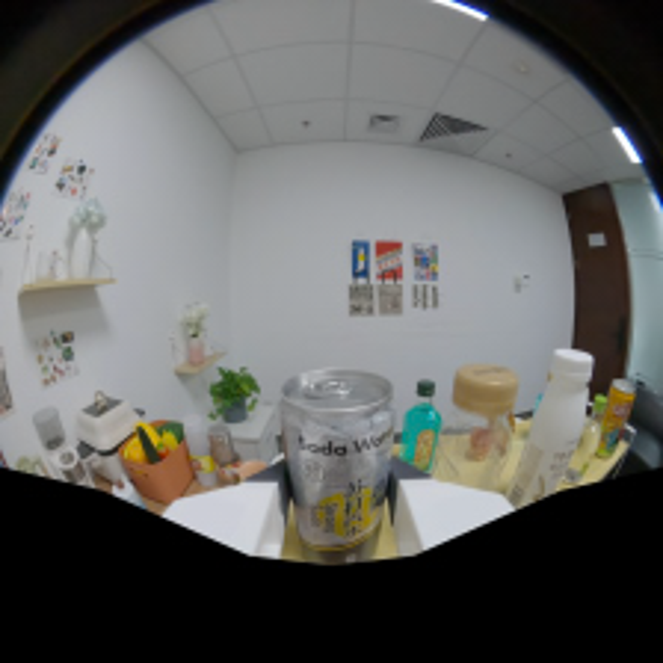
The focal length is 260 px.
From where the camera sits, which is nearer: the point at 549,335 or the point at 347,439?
the point at 347,439

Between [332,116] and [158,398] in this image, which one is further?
[332,116]

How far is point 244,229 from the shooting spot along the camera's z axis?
1825mm

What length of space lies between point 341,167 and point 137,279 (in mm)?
1688

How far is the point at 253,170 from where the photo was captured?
5.740 feet

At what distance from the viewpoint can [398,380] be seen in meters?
1.989

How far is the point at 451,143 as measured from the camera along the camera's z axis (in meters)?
1.557

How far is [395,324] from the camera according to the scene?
1.927m

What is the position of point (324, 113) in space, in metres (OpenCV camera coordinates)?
(-0.053, -1.546, 1.313)

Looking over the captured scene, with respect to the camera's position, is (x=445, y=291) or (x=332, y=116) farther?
(x=445, y=291)

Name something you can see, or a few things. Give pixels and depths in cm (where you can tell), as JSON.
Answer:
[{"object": "potted plant", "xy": [232, 392], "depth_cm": 124.7}, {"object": "yellow-green can", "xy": [614, 415]}, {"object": "wooden lidded jar", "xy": [483, 395], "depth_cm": 11.0}, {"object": "silver soda water can", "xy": [338, 451]}, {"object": "dark door", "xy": [599, 282]}, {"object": "orange bowl", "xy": [158, 472], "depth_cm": 43.7}]

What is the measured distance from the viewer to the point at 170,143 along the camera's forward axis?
2.656 ft

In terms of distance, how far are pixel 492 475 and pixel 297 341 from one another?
6.128 ft

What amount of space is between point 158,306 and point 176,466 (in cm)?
78.5

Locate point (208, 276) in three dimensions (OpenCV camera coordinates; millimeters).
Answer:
(-798, -368, 1521)

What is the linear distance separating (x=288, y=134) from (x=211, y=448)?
2113 millimetres

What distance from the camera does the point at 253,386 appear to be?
1.331 meters

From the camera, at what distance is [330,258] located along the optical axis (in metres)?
1.862
